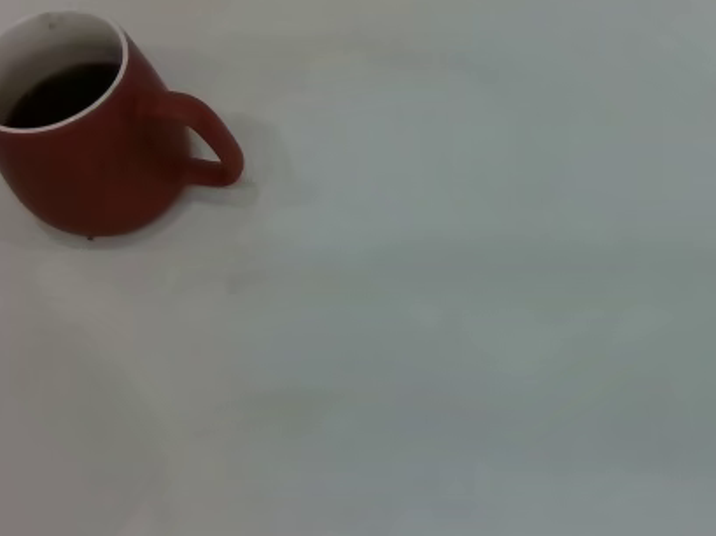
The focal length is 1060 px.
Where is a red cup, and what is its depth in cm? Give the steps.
Pixel: (88, 165)
Opposite edges: (22, 203), (155, 70)
Size in pixels = √((155 - 22)² + (203 - 70)²) = 188 px
Actual size ≈ 9.5 cm
Depth = focal length × actual size / size in pixels = 1060 × 9.5 / 188 = 53.6 cm
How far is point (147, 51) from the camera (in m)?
0.629
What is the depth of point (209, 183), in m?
0.567
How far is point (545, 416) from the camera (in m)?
0.512
